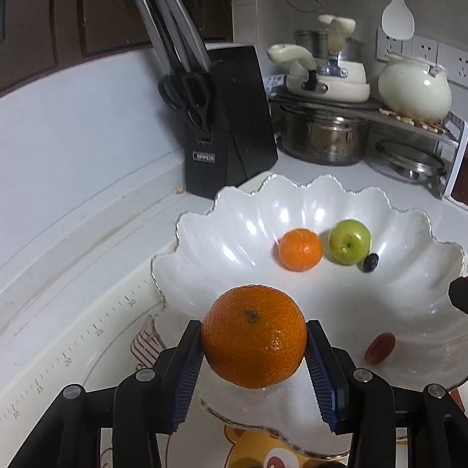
I'm curious how wide the large orange at (254,341) is.
A. 4.2 cm
B. 8.5 cm
C. 2.1 cm
Answer: A
Quick one: depth of the large orange at (254,341)?
A. 1.3 cm
B. 4.8 cm
C. 9.1 cm
D. 2.5 cm
Answer: C
